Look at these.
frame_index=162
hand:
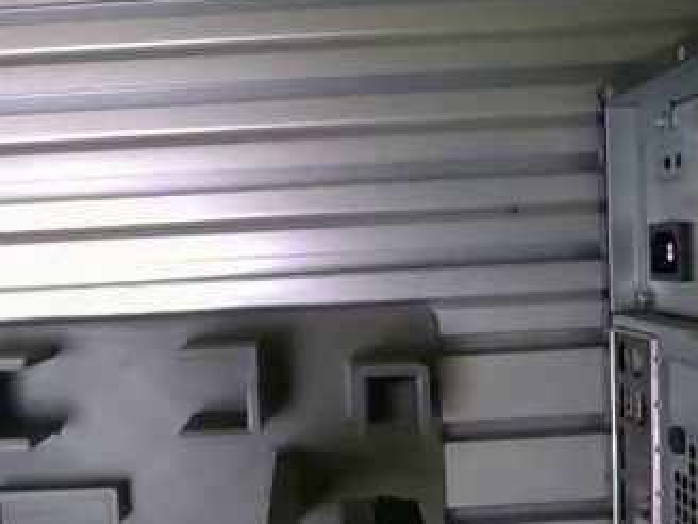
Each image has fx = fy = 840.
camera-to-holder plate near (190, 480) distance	37.0 centimeters
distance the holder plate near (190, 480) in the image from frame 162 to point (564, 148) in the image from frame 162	22.4 centimeters
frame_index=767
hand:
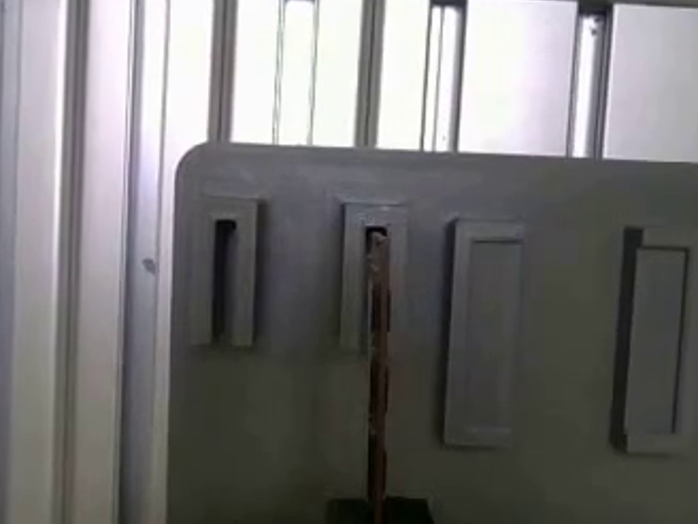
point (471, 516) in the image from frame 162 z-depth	38.5 centimeters
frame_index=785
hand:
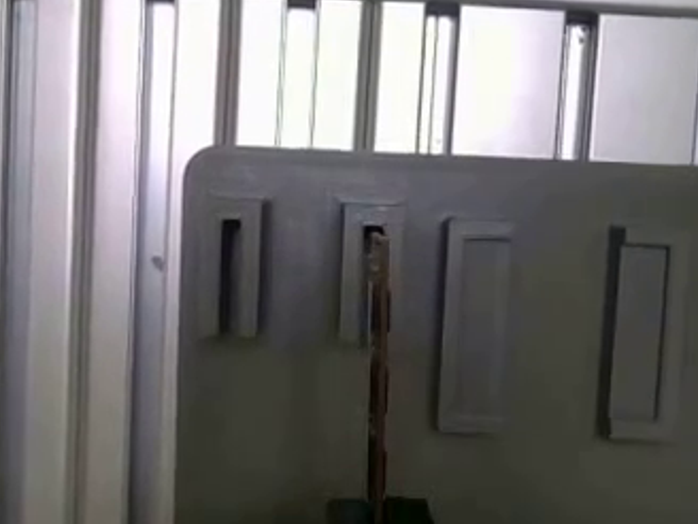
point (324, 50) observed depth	23.9 centimeters
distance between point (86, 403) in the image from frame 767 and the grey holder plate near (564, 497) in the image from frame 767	13.4 centimeters
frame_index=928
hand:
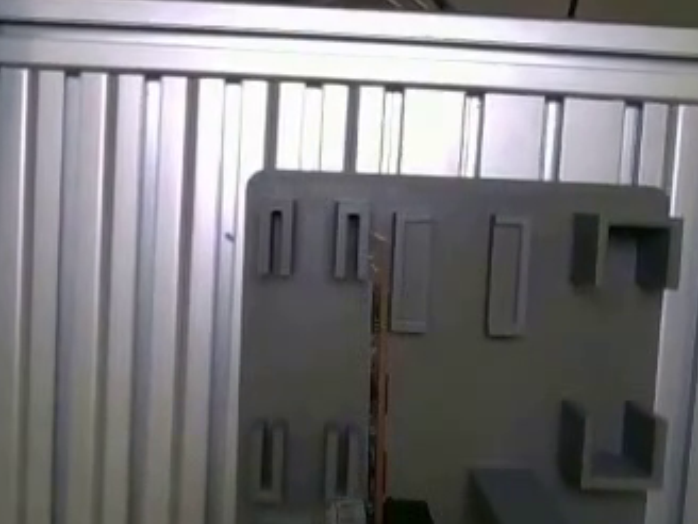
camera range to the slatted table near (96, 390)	42.3 centimeters
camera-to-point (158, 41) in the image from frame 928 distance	41.6 centimeters
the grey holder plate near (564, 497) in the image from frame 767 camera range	23.0 centimeters
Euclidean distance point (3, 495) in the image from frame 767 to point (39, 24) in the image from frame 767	13.1 centimeters
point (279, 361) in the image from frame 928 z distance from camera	41.6 centimeters
